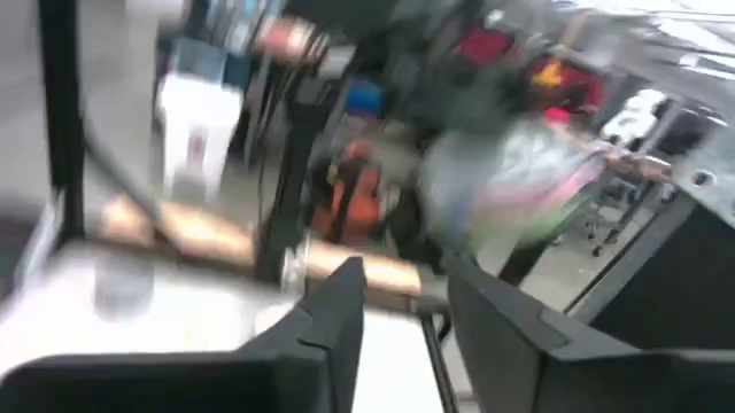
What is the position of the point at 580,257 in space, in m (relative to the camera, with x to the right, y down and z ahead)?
(2.218, 0.515, 3.880)

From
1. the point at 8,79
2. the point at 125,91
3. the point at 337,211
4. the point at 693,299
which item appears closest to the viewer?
the point at 693,299

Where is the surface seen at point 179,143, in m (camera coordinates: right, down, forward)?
(-1.194, -0.407, 2.325)

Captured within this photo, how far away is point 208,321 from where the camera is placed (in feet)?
2.198

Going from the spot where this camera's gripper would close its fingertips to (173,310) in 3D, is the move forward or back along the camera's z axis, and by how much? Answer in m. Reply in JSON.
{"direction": "forward", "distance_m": 0.556}

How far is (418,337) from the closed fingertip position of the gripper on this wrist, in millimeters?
776

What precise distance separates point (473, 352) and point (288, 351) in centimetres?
4.0

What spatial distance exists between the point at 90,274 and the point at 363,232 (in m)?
1.858

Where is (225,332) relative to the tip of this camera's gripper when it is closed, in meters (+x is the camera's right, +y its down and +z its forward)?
(-0.270, 0.204, 0.557)

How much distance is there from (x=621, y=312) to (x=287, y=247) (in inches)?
45.71

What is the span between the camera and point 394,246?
8.743 ft

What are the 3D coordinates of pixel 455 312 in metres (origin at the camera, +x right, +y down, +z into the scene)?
(0.020, 0.024, 0.085)

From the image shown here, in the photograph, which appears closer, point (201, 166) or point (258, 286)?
point (258, 286)

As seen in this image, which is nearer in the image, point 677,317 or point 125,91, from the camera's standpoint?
point 677,317

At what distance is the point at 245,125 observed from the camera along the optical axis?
283.3 cm

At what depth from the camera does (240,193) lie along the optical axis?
8.916ft

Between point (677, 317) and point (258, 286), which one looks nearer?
point (258, 286)

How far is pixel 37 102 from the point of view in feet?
8.711

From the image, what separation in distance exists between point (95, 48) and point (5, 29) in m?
0.675

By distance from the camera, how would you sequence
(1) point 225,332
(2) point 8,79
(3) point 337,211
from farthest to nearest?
(2) point 8,79 → (3) point 337,211 → (1) point 225,332

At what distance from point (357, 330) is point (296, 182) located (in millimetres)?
608

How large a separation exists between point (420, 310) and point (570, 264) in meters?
3.452

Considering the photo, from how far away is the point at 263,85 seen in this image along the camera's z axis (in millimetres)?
2740

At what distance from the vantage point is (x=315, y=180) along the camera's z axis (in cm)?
242.5

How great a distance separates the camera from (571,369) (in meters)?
0.046

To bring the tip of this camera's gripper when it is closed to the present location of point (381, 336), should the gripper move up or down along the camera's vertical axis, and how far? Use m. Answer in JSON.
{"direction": "down", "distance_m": 0.256}

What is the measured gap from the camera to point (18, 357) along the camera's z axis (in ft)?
1.677
